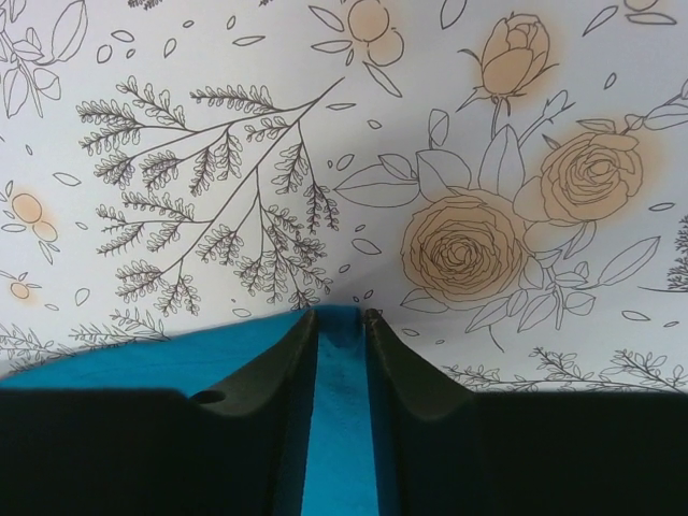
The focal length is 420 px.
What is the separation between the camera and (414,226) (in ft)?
0.436

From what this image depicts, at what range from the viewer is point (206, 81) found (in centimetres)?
12.3

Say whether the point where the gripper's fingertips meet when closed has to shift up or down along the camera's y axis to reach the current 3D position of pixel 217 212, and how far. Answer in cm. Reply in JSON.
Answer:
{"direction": "up", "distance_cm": 3.6}

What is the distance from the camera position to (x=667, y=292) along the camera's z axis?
12.9 centimetres

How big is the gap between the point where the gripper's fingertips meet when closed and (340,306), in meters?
0.004

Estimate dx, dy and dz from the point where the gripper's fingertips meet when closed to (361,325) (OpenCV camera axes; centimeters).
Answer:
(0.8, 0.3, 0.4)

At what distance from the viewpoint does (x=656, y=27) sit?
99 mm

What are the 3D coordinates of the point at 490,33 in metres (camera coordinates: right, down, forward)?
(0.037, -0.058, 0.105)

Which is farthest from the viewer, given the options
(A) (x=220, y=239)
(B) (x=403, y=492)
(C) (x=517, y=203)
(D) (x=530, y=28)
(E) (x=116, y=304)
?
(E) (x=116, y=304)

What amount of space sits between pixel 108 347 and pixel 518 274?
169 mm

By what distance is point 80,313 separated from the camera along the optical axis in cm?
17.6

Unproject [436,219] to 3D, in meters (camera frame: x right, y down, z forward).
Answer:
(0.029, -0.013, 0.131)

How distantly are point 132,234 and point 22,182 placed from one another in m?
0.043

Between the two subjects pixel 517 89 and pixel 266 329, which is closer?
pixel 517 89

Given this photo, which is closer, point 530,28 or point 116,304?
point 530,28

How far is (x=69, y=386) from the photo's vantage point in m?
0.188

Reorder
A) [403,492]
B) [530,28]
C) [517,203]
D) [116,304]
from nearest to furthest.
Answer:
[403,492] < [530,28] < [517,203] < [116,304]

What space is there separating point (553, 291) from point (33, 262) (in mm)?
194

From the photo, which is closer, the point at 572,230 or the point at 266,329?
the point at 572,230

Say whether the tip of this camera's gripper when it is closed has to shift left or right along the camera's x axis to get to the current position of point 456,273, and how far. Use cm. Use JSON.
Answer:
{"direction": "right", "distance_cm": 3.8}

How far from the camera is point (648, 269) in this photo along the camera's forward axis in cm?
12.7

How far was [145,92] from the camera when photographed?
0.127 meters

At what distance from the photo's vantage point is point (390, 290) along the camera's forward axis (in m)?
0.146

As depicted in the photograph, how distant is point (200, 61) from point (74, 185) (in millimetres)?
67

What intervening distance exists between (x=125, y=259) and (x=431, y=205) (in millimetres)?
114

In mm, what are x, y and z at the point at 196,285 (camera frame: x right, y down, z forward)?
(-56, 8, 159)
